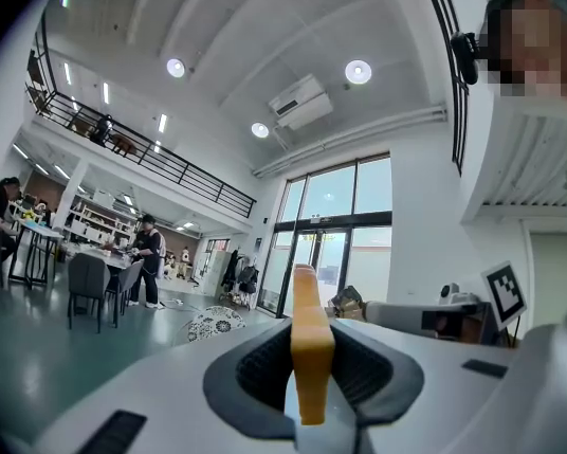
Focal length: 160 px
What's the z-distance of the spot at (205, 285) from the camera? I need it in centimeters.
About 495.7 centimeters
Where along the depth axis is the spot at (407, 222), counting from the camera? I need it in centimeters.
About 222.8 centimeters
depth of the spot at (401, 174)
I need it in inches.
About 101.3 inches
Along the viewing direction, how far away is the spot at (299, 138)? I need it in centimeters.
About 484.3 centimeters
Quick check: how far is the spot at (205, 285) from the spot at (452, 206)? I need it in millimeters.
About 6625 millimeters
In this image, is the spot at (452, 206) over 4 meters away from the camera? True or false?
False
